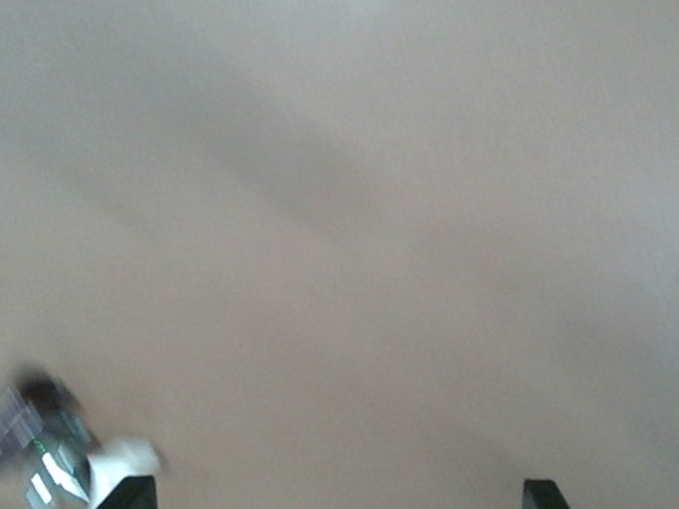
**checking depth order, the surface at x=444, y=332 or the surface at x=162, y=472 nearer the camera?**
The surface at x=444, y=332.

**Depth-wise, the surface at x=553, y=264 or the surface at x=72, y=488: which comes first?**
The surface at x=553, y=264.

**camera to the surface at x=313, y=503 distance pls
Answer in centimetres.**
Roughly 36.0 cm.

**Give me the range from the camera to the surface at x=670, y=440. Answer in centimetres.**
Roughly 30.8 cm.

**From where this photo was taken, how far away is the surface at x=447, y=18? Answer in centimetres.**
Roughly 29.0 cm.

